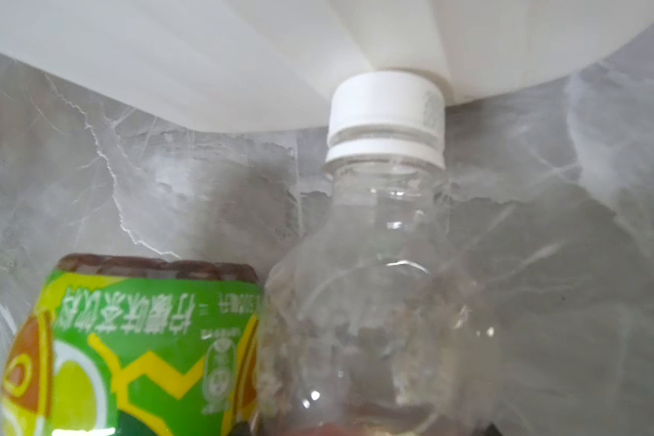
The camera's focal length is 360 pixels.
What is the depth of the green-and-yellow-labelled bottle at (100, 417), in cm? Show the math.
True span ≈ 5.3 cm
Edges: (0, 413), (236, 424)
Span in pixels = √((236 − 0)² + (424 − 413)²) = 236 px
Distance from the camera = focal length × true span ÷ span in pixels = 360 × 5.3 ÷ 236 = 8.1 cm
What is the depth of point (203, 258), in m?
0.154
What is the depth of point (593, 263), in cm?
10.2
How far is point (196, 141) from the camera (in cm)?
16.2
